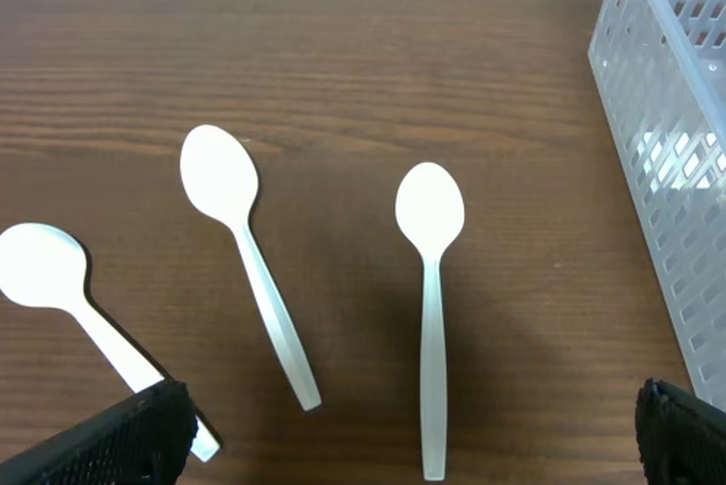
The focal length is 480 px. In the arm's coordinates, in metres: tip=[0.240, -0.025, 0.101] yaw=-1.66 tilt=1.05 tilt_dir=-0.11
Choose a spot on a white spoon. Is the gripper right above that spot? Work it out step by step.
White spoon: at (40, 258)
Spot straight below the gripper: (391, 483)
Gap right in the picture ≈ -0.178 m
Gap up in the picture ≈ 0.096 m
Picture right, in the arm's axes = (cos(yaw), sin(yaw)) = (cos(-1.66), sin(-1.66)) = (-0.089, -0.996)
Picture up, in the arm's axes = (-sin(yaw), cos(yaw)) = (0.996, -0.089)
Move = gap right × picture right + gap up × picture up = -0.178 × (-0.089, -0.996) + 0.096 × (0.996, -0.089) = (0.111, 0.169) m
Goal = tip + move = (0.240, -0.025) + (0.111, 0.169) = (0.351, 0.144) m
Length of the move = √(0.111² + 0.169²) = 0.202 m
Lined up (within 0.02 m)? 0.202 ≥ 0.02, so no
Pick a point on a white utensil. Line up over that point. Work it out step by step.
White utensil: at (218, 172)
Spot straight below the gripper: (391, 483)
Gap right in the picture ≈ -0.101 m
Gap up in the picture ≈ 0.152 m
Picture right, in the arm's axes = (cos(yaw), sin(yaw)) = (cos(-1.66), sin(-1.66)) = (-0.089, -0.996)
Picture up, in the arm's axes = (-sin(yaw), cos(yaw)) = (0.996, -0.089)
Move = gap right × picture right + gap up × picture up = -0.101 × (-0.089, -0.996) + 0.152 × (0.996, -0.089) = (0.160, 0.087) m
Goal = tip + move = (0.240, -0.025) + (0.160, 0.087) = (0.400, 0.062) m
Length of the move = √(0.160² + 0.087²) = 0.182 m
Already lined up (within 0.02 m)? 0.182 ≥ 0.02, so no
